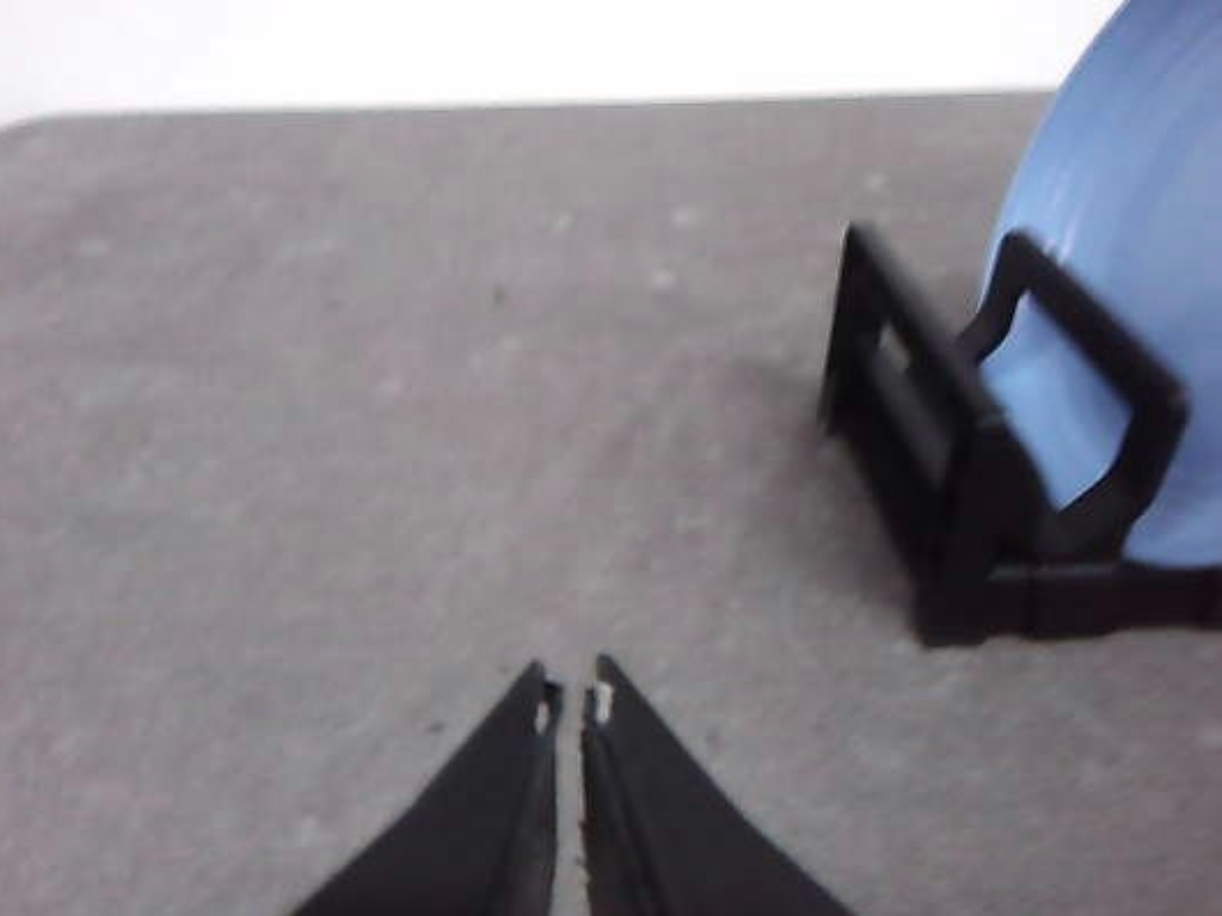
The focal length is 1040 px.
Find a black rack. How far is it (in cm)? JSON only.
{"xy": [1004, 562], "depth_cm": 29.3}
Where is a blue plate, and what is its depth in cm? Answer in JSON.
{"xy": [1147, 176], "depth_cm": 35.3}
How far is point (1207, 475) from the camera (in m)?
0.299
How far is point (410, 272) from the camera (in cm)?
49.9
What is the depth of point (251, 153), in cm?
64.1
